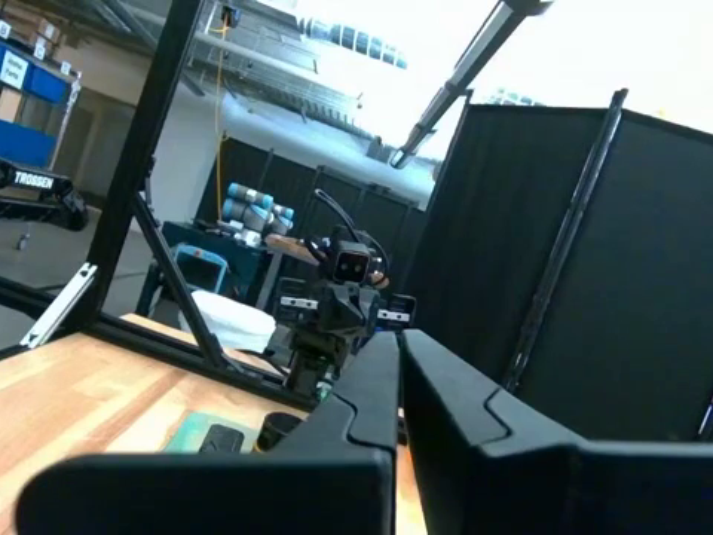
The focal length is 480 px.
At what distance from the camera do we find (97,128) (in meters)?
4.396

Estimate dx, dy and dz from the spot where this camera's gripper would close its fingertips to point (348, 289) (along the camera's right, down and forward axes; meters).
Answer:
(-0.019, 0.009, 0.510)

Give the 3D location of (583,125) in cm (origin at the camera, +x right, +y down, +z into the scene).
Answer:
(64.3, -40.3, 137.3)

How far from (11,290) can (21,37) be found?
4392 mm

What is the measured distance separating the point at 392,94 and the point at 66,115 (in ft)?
9.443

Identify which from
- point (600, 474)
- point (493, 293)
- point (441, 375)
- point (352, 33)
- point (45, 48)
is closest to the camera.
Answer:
point (600, 474)

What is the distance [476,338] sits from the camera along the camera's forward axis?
1.449 metres

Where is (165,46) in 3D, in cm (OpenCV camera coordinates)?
(-29.0, -33.5, 72.2)

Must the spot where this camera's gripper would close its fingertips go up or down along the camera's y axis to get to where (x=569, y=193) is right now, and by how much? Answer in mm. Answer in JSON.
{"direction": "up", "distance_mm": 226}

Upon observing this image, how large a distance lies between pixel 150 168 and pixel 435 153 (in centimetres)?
410.6

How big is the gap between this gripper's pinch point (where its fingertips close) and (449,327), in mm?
1420

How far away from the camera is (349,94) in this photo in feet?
14.806

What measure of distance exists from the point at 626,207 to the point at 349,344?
3.202 feet

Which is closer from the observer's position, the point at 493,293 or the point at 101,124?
the point at 493,293

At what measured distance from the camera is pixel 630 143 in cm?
131.5

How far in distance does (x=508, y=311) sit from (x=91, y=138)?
4359 mm

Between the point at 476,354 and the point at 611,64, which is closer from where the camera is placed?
the point at 476,354

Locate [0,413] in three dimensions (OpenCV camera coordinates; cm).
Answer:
(-35.0, 14.4, 46.2)

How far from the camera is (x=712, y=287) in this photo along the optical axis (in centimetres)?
128.7

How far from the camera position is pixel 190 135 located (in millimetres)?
4816

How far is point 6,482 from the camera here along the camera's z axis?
376 millimetres

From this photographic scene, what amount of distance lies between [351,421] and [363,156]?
490.3 cm

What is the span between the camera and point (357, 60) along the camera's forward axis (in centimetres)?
421.3

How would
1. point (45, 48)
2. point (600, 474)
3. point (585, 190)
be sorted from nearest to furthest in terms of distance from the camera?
point (600, 474) → point (585, 190) → point (45, 48)

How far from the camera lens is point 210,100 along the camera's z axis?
4823mm

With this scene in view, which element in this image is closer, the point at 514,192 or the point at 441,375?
the point at 441,375

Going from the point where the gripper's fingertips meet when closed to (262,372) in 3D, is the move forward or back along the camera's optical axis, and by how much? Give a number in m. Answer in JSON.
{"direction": "forward", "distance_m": 0.691}
